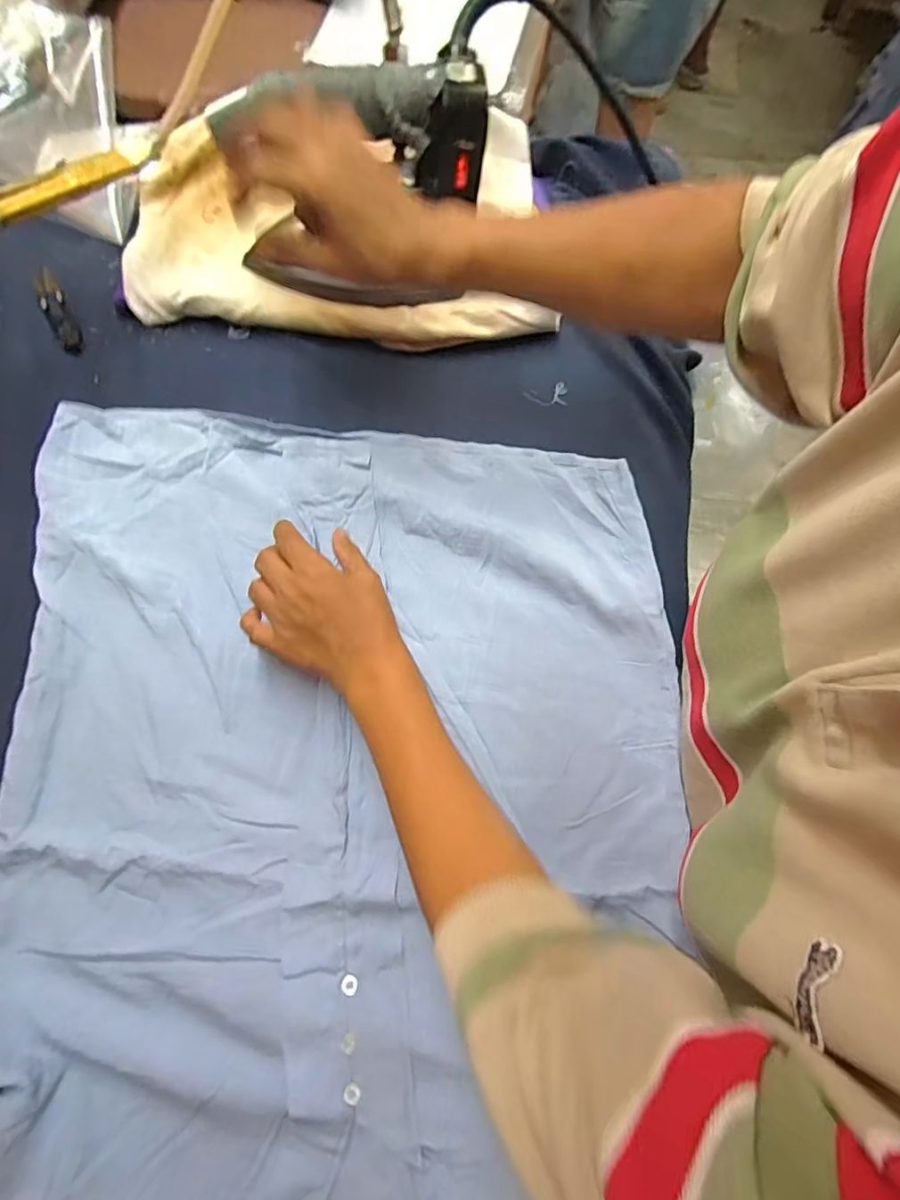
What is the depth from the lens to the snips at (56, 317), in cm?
47.3
